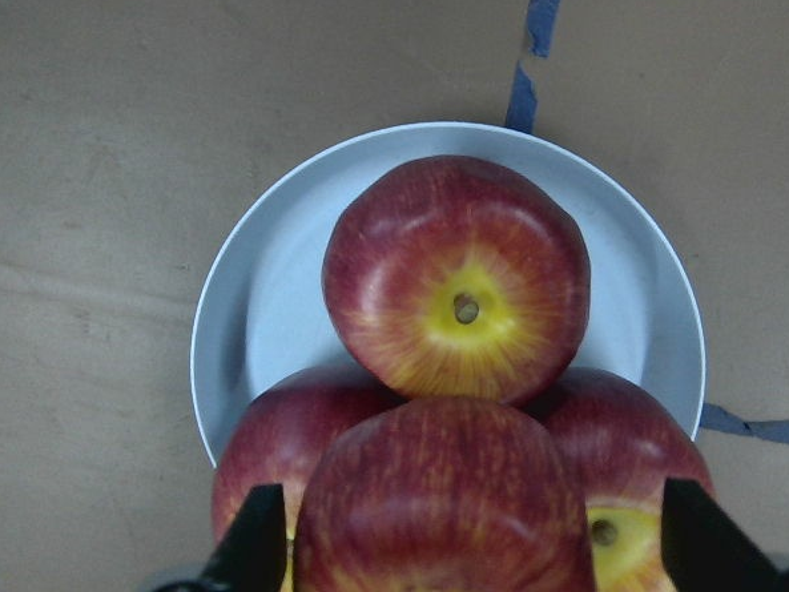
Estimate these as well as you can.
State the distance between the gripper fingertips and the plate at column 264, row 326. (in centimeters) Reply in plain English. From the fingertips, the distance to the plate comes to 11.1 centimetres.
